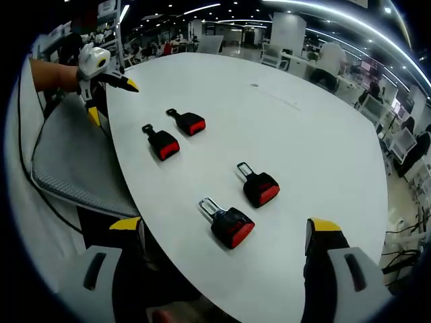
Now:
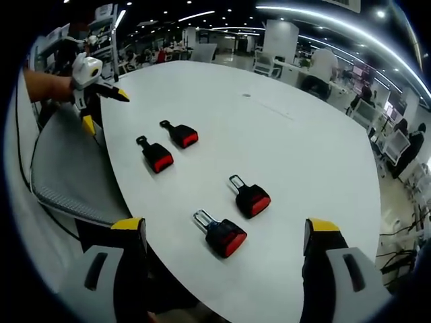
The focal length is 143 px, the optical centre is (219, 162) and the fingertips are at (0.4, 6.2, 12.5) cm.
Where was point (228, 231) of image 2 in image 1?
[235, 221]
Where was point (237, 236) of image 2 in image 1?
[244, 226]
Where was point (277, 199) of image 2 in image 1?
[285, 187]
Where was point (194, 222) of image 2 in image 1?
[200, 210]
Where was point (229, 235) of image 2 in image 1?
[236, 225]
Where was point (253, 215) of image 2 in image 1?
[261, 204]
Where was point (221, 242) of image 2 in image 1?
[227, 232]
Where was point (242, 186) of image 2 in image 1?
[250, 173]
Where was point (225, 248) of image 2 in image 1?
[231, 239]
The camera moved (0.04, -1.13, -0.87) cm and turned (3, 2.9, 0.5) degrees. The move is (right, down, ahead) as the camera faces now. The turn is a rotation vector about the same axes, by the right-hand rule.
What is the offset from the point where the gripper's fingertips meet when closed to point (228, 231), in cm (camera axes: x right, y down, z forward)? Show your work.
In image 1: (235, 221)
Lens distortion: small
Corrected for the turn = (235, 221) rotated by (-3, -2.9, -0.5) degrees = (229, 230)
Disparity in x = 229 - 228 = 1 px, too small to triangulate
Estimated depth ~ 19.7 cm
Right of the camera ~ 1.4 cm
Down from the camera ~ 10.5 cm
From the fingertips = (right, down, depth) - fingertips = (1.4, 10.5, 19.7) - (0.4, 6.2, 12.5) = (1.0, 4.3, 7.2) cm
Would the fingertips close on that exact spot? no
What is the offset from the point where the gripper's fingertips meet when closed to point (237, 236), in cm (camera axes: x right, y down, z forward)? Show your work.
In image 1: (244, 226)
Lens distortion: small
Corrected for the turn = (244, 226) rotated by (-3, -2.9, -0.5) degrees = (238, 234)
Disparity in y = 234 - 236 = -2 px, too small to triangulate
Estimated depth ~ 19.4 cm
Right of the camera ~ 2.7 cm
Down from the camera ~ 11.3 cm
From the fingertips = (right, down, depth) - fingertips = (2.7, 11.3, 19.4) - (0.4, 6.2, 12.5) = (2.3, 5.1, 6.9) cm
Would the fingertips close on that exact spot? no
